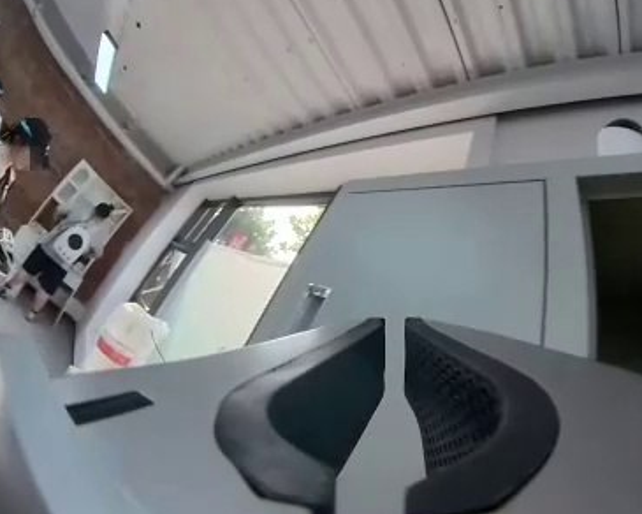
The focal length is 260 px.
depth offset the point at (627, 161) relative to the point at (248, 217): -2.47 m
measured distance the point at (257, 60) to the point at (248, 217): 1.43 m
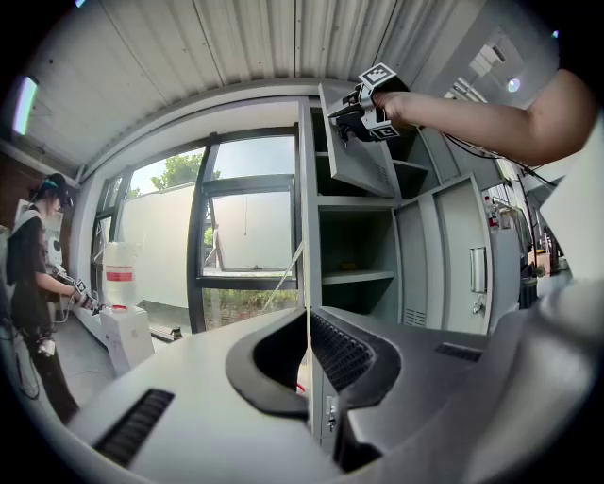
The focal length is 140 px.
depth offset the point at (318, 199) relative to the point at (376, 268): -0.15 m
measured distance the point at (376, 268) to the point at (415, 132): 0.72 m
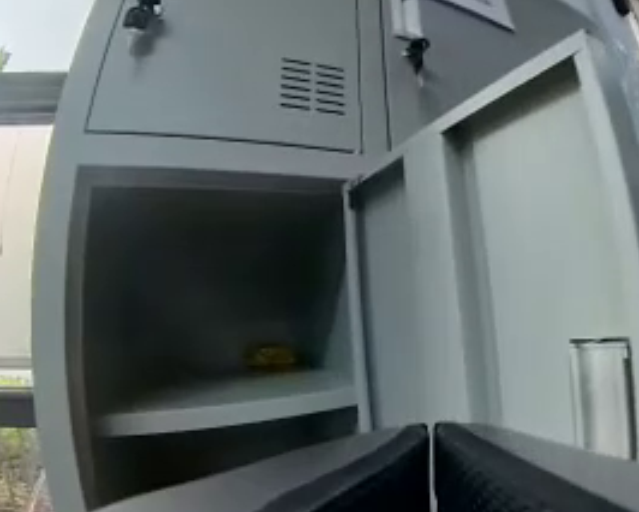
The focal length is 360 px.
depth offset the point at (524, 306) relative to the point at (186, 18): -0.16 m
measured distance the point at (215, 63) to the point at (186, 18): 0.07 m
